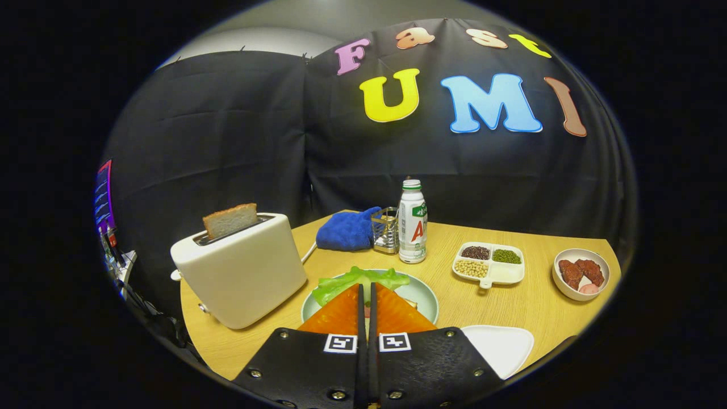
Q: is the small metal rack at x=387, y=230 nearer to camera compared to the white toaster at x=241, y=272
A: no
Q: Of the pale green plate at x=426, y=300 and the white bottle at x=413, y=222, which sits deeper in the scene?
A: the white bottle
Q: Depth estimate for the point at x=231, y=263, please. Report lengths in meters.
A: 0.19 m
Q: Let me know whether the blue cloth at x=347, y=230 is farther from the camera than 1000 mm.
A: no
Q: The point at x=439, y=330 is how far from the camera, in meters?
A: 0.06 m
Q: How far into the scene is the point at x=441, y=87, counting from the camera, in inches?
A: 21 in
